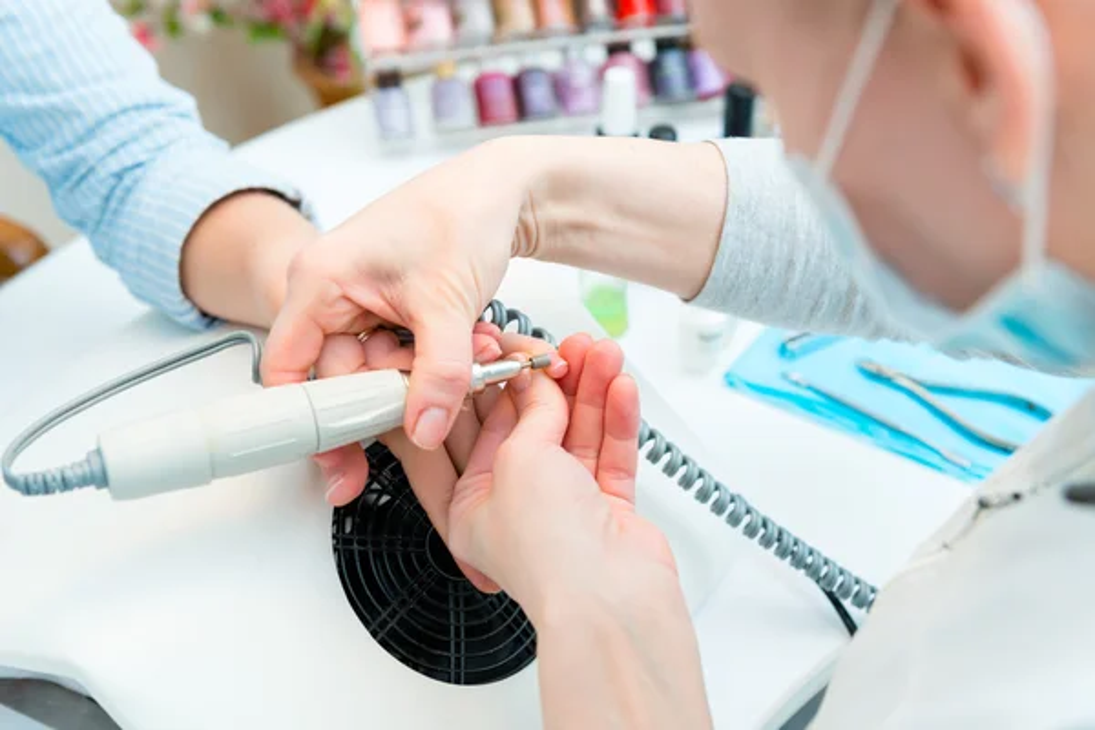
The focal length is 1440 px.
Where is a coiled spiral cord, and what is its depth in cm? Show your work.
Pixel: (725, 499)
Endpoints: (488, 309), (867, 608)
Apparent size = sqrt((867 - 488)^2 + (608 - 309)^2) = 483 px
True size: about 17.0 cm
Distance = focal length * true size / apparent size = 1440 * 17.0 / 483 = 50.7 cm
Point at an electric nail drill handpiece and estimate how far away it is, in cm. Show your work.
Pixel: (267, 429)
Endpoints: (103, 466), (548, 360)
Apparent size = sqrt((548 - 103)^2 + (466 - 360)^2) = 457 px
True size: about 14.1 cm
Distance = focal length * true size / apparent size = 1440 * 14.1 / 457 = 44.4 cm
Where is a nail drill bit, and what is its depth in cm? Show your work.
Pixel: (504, 371)
Endpoints: (471, 380), (550, 358)
Apparent size = sqrt((550 - 471)^2 + (380 - 358)^2) = 82 px
True size: about 2.7 cm
Distance = focal length * true size / apparent size = 1440 * 2.7 / 82 = 47.4 cm
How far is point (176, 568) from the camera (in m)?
0.47
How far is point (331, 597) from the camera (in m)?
0.47
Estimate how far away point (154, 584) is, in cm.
46.5
